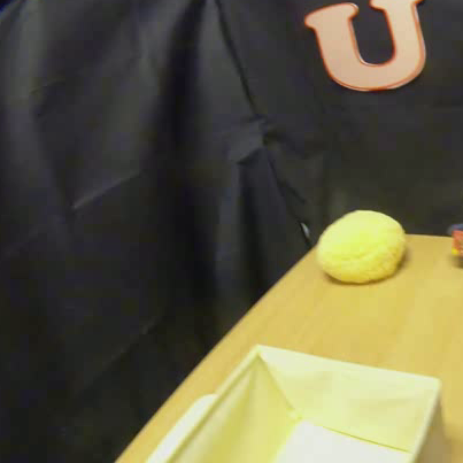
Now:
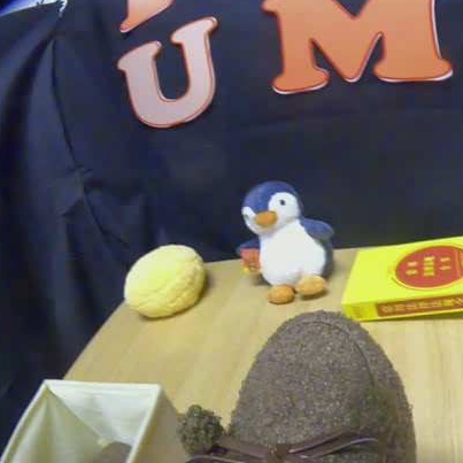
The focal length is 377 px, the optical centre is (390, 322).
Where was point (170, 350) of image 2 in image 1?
[365, 321]
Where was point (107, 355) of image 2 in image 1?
[288, 313]
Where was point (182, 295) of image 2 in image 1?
[383, 265]
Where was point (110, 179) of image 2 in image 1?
[293, 134]
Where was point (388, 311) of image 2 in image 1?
out of view
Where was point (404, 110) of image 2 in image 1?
out of view
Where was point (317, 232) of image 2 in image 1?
out of view
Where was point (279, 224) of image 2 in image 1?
out of view
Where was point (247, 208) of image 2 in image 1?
out of view
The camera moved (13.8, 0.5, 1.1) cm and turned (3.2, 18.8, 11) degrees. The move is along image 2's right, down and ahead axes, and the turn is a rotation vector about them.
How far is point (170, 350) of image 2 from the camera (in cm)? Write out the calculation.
In image 1: (365, 321)
Lens distortion: too large to triangulate
Depth by eye ≈ 55.6 cm
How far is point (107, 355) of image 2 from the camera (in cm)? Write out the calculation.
In image 1: (288, 313)
Lens distortion: too large to triangulate
Depth by eye ≈ 55.5 cm
